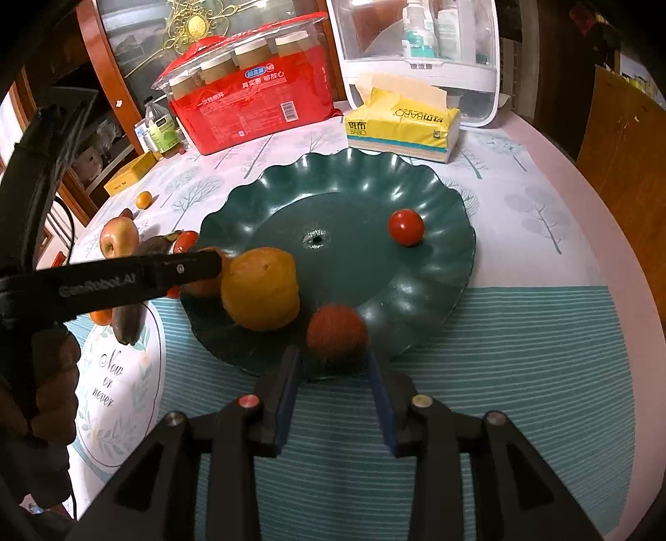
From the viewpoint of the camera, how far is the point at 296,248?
0.693ft

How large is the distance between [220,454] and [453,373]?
13.5 cm

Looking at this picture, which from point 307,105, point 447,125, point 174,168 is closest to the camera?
point 447,125

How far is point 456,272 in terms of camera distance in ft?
0.500

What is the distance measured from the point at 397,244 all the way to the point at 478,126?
0.321 meters

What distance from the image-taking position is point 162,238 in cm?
26.0

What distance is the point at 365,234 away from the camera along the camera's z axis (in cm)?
20.5

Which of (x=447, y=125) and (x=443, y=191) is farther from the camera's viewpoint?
(x=447, y=125)

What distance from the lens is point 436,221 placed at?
0.621ft

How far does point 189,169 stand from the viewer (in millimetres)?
412

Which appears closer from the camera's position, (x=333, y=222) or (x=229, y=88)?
(x=333, y=222)

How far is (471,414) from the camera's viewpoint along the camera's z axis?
0.396ft

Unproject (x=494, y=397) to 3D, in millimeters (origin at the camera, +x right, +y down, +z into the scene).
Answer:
(98, 68, 122)

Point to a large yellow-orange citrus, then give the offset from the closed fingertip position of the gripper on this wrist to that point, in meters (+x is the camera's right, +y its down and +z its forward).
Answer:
(260, 289), offset (-0.043, -0.034, 0.012)

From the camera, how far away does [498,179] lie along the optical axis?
230mm

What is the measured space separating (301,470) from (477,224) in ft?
0.772

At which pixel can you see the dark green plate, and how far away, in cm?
[450,196], 18.6 cm

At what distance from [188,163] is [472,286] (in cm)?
56.5

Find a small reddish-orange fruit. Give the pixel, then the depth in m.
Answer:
(337, 333), 0.114 m

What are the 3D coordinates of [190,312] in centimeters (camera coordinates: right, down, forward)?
(-10.9, 2.0, 17.0)

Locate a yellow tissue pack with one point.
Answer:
[402,127]
